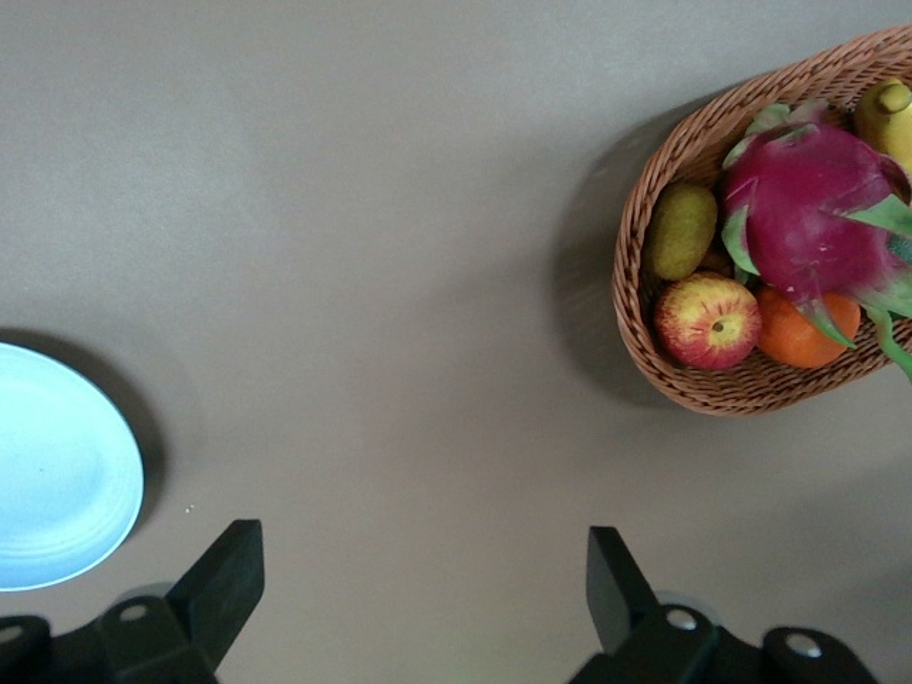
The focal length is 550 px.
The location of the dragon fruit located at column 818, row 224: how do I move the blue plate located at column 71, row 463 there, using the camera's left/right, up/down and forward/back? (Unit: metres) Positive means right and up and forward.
(+0.519, +0.165, -0.072)
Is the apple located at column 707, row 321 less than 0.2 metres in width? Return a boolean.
True
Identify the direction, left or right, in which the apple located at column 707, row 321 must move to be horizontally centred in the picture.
left
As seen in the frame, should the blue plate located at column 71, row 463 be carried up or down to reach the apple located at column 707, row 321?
up
